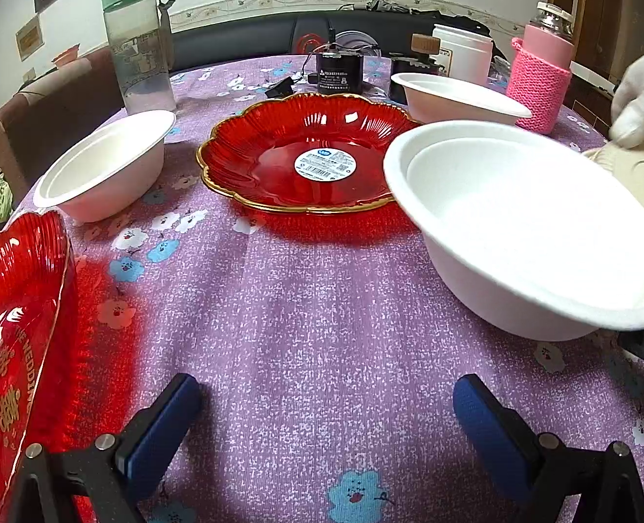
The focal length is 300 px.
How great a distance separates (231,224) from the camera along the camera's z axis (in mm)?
171

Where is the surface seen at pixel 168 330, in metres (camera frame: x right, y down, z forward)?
(-0.071, 0.031, 0.123)

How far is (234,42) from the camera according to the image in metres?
1.074

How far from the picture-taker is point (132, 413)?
0.096 metres

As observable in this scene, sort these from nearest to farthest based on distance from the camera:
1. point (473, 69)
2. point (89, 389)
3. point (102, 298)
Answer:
point (89, 389)
point (102, 298)
point (473, 69)

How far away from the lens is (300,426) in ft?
0.321

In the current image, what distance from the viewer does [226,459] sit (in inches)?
3.46

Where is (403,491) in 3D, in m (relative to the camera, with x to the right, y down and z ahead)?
(0.029, 0.080, 0.080)

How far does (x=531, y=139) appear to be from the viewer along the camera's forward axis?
0.136 metres

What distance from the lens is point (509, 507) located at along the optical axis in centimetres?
6.8

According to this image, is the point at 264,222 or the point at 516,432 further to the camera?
the point at 264,222

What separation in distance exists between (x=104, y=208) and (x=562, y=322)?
0.832 ft

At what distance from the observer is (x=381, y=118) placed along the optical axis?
8.67 inches

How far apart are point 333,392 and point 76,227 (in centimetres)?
23.0

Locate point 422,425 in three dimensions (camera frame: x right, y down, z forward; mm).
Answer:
(38, 61, 96)

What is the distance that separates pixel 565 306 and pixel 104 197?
9.48 inches

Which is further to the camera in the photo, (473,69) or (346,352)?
(473,69)

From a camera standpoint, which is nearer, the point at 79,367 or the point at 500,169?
the point at 79,367

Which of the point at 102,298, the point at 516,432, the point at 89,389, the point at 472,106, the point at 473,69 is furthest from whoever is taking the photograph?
the point at 473,69

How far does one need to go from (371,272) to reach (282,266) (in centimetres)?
4.4

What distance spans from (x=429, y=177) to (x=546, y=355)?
108 mm

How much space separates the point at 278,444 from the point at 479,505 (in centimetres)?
8.1

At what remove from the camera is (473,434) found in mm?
80
